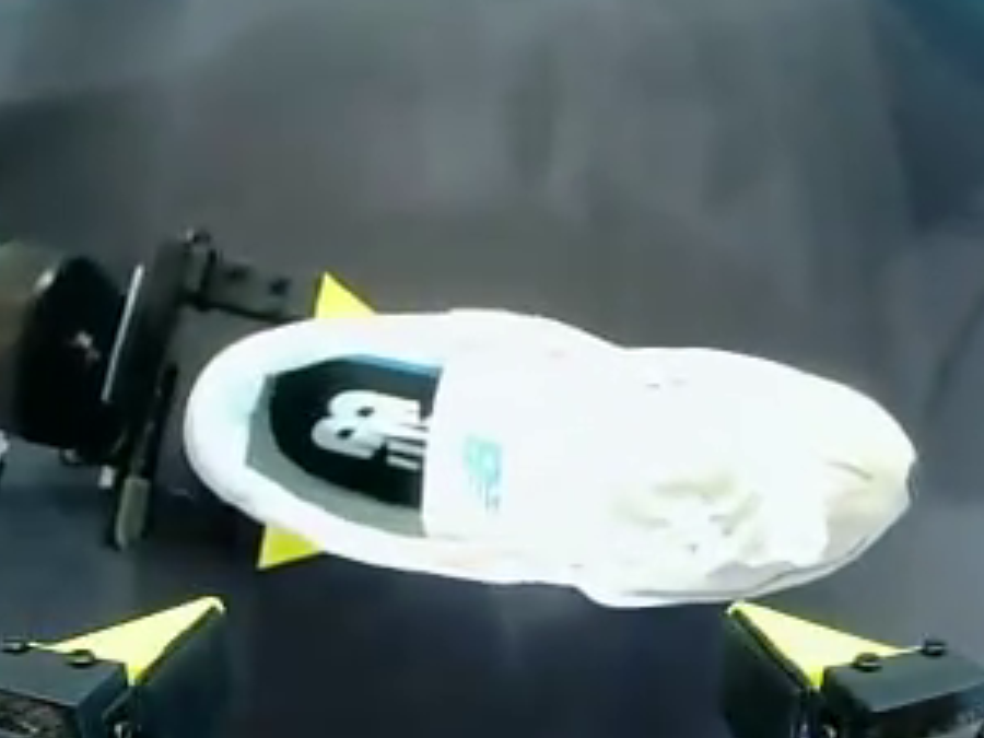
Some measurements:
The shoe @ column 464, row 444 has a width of 8.5 centimeters.
